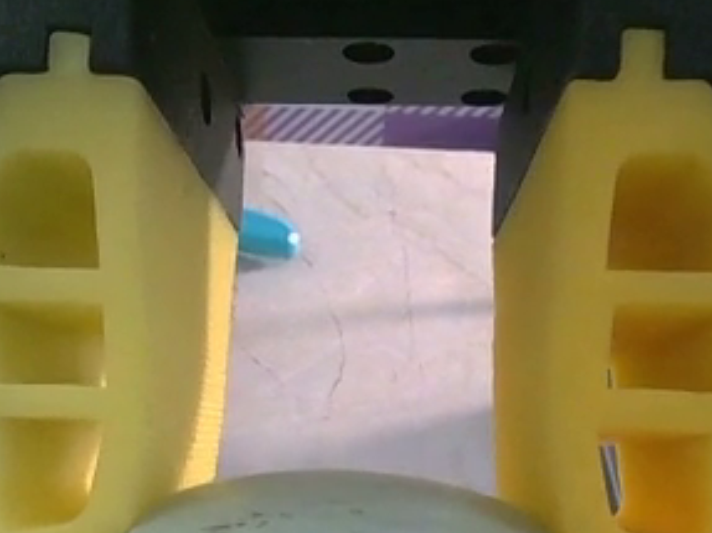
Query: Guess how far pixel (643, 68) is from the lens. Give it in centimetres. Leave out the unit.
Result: 8.0
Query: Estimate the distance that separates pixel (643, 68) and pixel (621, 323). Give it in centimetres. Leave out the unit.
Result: 2.1
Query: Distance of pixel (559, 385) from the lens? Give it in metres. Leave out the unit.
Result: 0.083
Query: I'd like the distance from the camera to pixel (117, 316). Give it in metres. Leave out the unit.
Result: 0.085
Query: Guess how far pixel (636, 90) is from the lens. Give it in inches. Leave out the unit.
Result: 3.1
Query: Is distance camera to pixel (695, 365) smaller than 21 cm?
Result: yes
